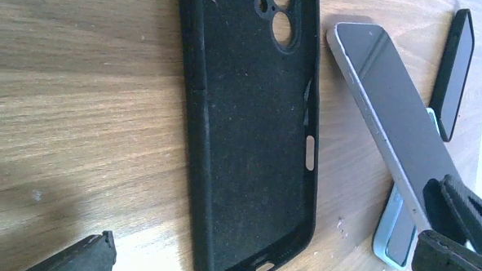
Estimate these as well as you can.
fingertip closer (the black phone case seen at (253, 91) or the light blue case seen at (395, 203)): The black phone case.
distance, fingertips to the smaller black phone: 34.0 centimeters.
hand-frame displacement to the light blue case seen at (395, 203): Right: 11.7 centimeters, down: 9.9 centimeters, forward: 15.4 centimeters.
